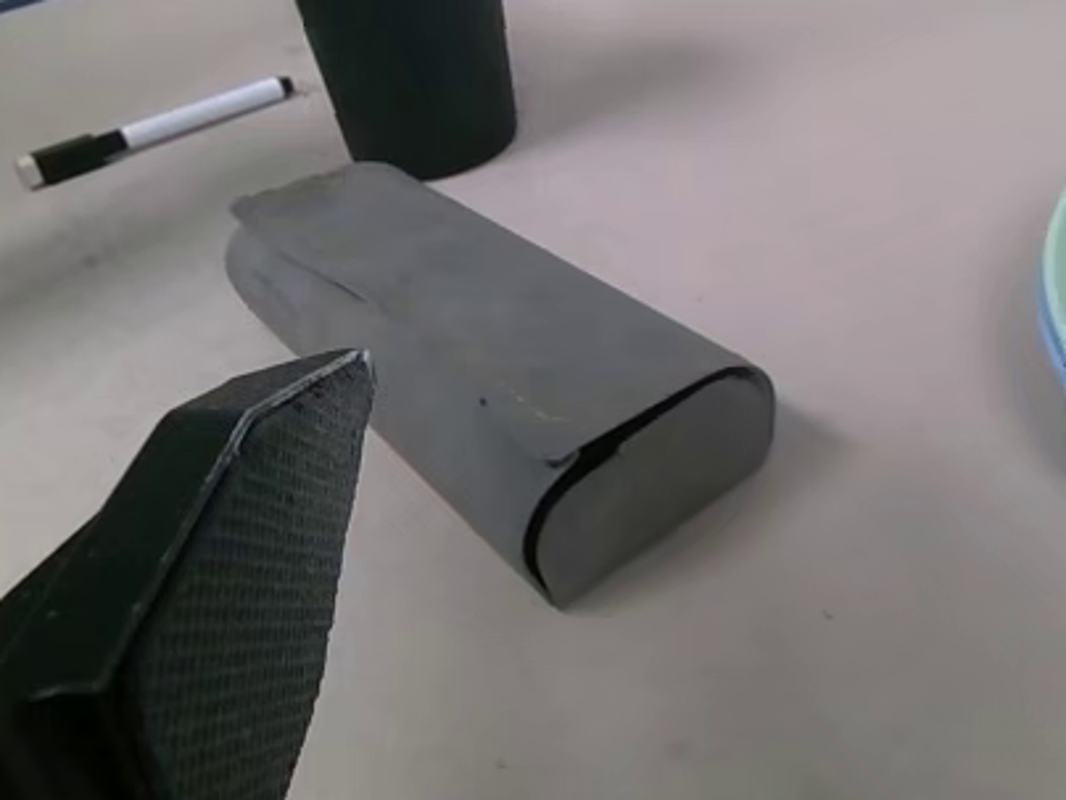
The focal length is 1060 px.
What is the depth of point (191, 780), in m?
0.06
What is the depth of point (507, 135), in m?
0.37
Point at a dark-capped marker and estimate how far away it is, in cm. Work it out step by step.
Location: (156, 133)
Edges: (22, 177), (290, 81)
Size in the image = sqrt((290 - 22)^2 + (177 - 81)^2) = 285 px
Actual size ≈ 10.9 cm
Distance = focal length * actual size / size in the image = 1060 * 10.9 / 285 = 40.5 cm
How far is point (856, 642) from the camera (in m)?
0.18
